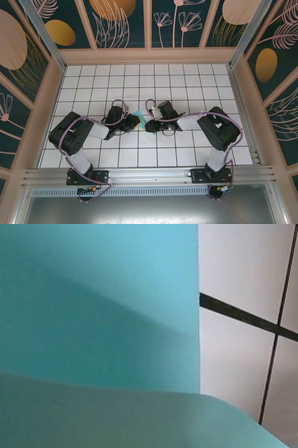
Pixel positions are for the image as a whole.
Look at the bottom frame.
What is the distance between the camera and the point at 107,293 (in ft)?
0.30

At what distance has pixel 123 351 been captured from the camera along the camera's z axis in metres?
0.10

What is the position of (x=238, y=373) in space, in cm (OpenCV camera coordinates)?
(3.3, 1.4, 14.6)

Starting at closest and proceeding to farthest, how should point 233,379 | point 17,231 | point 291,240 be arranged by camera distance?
point 17,231 < point 233,379 < point 291,240

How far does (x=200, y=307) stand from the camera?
11.9 cm

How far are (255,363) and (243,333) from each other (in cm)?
1.9

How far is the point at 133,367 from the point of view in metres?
0.10

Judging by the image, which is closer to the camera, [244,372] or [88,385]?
[88,385]

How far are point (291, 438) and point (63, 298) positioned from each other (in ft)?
0.55

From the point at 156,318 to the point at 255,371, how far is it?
69mm

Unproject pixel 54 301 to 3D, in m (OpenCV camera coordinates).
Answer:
(-0.019, -0.007, 0.084)

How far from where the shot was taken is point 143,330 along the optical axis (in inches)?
4.04

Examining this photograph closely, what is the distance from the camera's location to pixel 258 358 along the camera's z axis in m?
0.16

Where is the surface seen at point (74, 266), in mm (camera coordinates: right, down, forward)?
(-15, -14, 86)

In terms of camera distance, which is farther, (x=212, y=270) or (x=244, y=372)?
(x=244, y=372)

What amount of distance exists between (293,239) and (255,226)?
0.04 meters

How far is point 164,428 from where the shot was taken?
0.09 metres

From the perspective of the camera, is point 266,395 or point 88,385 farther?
point 266,395

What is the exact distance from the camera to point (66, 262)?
0.08 m

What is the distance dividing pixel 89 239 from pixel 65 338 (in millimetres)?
21

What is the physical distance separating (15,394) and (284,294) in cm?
12.7

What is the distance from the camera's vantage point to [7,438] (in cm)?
7.9

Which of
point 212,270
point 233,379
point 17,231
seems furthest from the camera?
point 233,379
